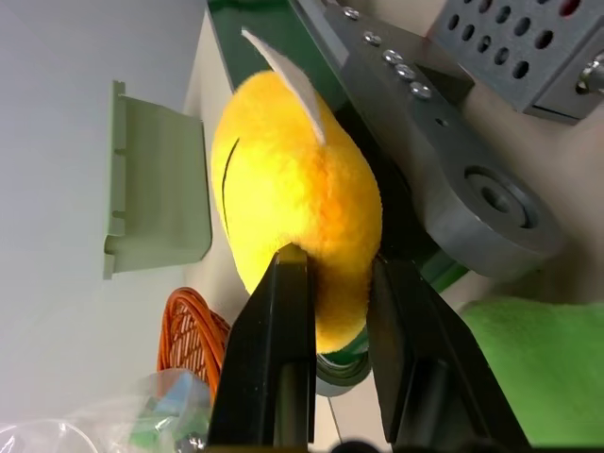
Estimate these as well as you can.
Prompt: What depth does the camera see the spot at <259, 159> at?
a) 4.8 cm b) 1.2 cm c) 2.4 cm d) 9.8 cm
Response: d

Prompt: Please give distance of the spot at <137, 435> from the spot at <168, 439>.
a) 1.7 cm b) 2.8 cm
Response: b

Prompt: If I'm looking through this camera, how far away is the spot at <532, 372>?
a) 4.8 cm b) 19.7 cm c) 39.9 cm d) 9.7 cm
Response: d

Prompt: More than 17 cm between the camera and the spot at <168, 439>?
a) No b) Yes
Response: b

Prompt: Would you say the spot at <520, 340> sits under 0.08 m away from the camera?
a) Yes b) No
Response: b

